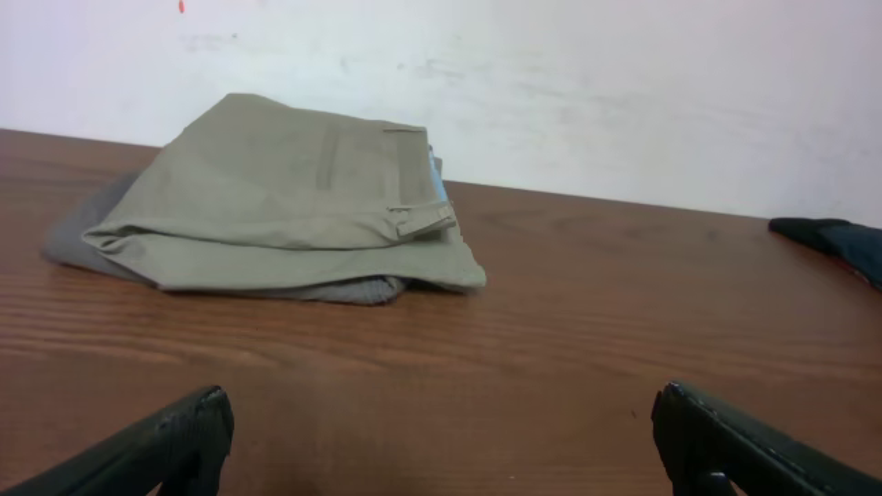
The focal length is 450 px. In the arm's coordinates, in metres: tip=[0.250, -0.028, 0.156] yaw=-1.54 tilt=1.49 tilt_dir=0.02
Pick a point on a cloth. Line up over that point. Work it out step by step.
Cloth: at (65, 248)
Going straight down, the gripper lands: below the image
Offset right in the image: about -0.266 m
Offset up in the image: about 0.225 m
Image right, in the arm's axes = (cos(yaw), sin(yaw)) = (cos(-1.54), sin(-1.54)) = (0.031, -1.000)
Image up, in the arm's axes = (-sin(yaw), cos(yaw)) = (1.000, 0.031)
Move = offset right * image right + offset up * image up = -0.266 * (0.031, -1.000) + 0.225 * (1.000, 0.031) = (0.217, 0.273) m
New position = tip + move = (0.250, -0.028) + (0.217, 0.273) = (0.467, 0.245) m
Length of the move = sqrt(0.217^2 + 0.273^2) = 0.349 m
Lined up already (within 0.02 m)? 0.349 >= 0.02, so no
